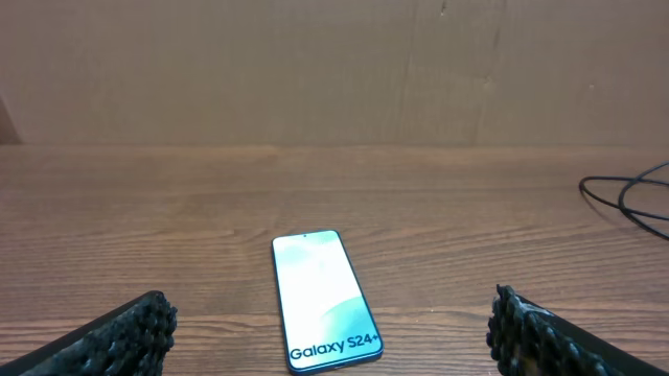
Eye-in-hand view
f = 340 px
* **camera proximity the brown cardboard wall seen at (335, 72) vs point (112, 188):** point (112, 188)
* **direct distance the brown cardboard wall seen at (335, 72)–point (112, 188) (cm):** 38
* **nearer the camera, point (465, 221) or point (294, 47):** point (465, 221)
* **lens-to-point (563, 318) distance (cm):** 30
